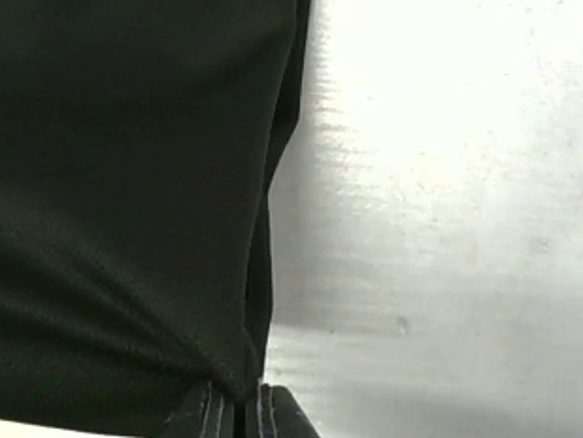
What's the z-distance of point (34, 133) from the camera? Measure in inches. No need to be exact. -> 8 inches
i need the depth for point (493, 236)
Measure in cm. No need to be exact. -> 20 centimeters
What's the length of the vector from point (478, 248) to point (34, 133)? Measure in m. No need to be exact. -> 0.12 meters
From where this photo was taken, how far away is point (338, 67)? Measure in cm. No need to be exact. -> 21 centimeters
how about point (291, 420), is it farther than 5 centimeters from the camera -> yep
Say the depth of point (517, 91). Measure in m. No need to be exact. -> 0.20 meters
